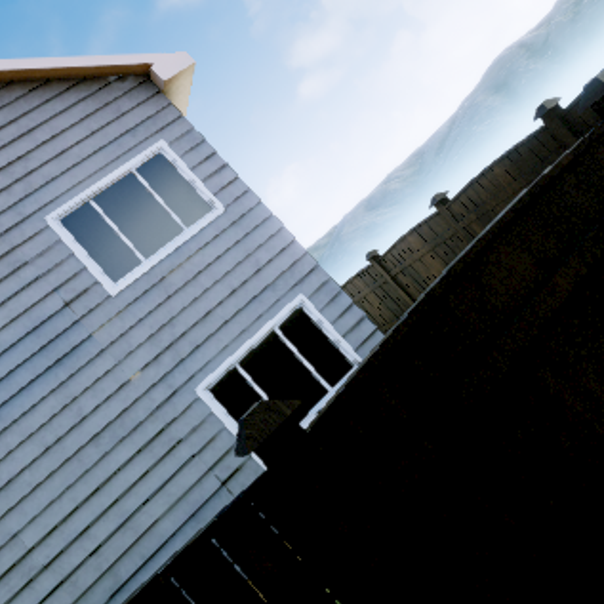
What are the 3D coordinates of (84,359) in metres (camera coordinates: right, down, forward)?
(-2.73, 0.67, 7.68)

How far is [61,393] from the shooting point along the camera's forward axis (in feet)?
24.7

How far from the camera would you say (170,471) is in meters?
7.65

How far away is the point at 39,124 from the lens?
26.9ft

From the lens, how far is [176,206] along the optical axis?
28.0 feet

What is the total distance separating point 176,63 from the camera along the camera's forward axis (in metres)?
8.69

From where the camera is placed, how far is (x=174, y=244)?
8324mm

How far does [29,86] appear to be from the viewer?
828 cm

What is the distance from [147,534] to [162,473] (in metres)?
0.69

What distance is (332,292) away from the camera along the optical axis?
880 centimetres

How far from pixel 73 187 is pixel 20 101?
147 centimetres

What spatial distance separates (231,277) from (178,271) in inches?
28.9

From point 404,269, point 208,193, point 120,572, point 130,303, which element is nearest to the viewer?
point 120,572

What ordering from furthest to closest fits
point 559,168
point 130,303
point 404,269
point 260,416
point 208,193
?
1. point 404,269
2. point 208,193
3. point 130,303
4. point 559,168
5. point 260,416

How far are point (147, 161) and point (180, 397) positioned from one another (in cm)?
337

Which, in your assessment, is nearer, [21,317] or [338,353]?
[21,317]

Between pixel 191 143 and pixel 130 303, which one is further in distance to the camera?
pixel 191 143

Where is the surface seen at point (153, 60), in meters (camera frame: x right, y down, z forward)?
(-2.18, -3.57, 8.61)

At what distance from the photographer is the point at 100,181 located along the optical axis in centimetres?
825

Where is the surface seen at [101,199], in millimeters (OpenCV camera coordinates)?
(-2764, -1454, 8262)

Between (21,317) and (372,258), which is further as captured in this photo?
(372,258)

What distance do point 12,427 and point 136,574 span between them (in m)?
2.23

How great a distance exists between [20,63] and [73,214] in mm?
2220
